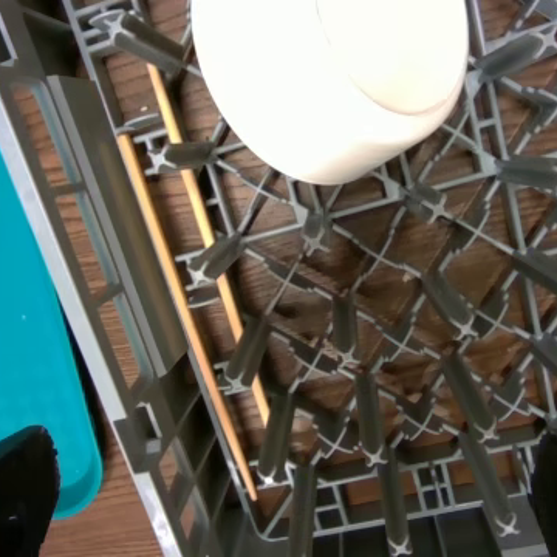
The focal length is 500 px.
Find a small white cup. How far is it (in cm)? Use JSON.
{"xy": [334, 71], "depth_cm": 17.2}
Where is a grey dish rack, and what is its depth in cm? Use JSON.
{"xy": [28, 44], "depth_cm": 22.6}
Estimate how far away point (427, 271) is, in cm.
29.8
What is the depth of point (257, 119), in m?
0.189
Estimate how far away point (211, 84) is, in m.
0.187
